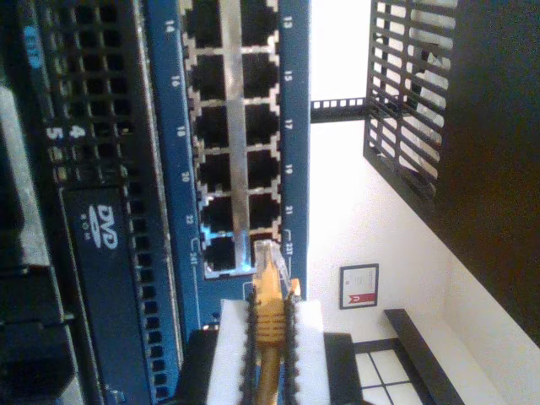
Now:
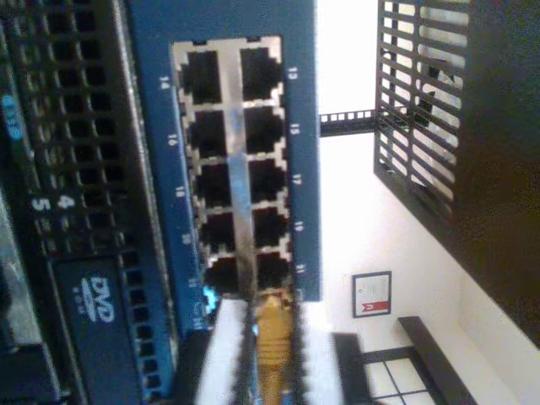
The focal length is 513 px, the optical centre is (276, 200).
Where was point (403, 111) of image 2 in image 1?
[393, 94]
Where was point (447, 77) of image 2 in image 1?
[436, 59]
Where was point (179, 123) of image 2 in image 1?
[182, 65]
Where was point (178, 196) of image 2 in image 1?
[179, 135]
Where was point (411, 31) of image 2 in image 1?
[403, 15]
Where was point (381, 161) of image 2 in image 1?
[371, 144]
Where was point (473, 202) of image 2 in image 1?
[457, 180]
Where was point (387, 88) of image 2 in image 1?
[379, 72]
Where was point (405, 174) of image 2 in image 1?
[393, 155]
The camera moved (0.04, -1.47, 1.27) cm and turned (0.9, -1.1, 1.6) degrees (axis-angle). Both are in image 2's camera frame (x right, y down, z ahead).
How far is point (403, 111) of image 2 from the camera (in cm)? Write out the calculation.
Same point in image 1: (393, 94)
Lens distortion: small
Corrected for the turn = (393, 94) rotated by (-0.9, 1.1, -1.6) degrees = (400, 99)
Shift in y = 99 - 111 = -12 px
Pixels from centre = 99 - 200 = -101 px
Depth = (focal length * move down - pixels from centre * move ahead) / shift = (513 * (-1.47) - (-101) * 1.27) / (-12) = (-754.11 - (-128.27)) / (-12) = -625.84 / (-12) = 52.2 cm
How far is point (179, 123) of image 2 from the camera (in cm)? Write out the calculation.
Same point in image 1: (182, 65)
Lens distortion: small
Corrected for the turn = (182, 65) rotated by (-0.9, 1.1, -1.6) degrees = (189, 77)
Shift in y = 77 - 123 = -46 px
Pixels from centre = 77 - 200 = -123 px
Depth = (focal length * move down - pixels from centre * move ahead) / shift = (513 * (-1.47) - (-123) * 1.27) / (-46) = (-754.11 - (-156.21)) / (-46) = -597.9 / (-46) = 13.0 cm
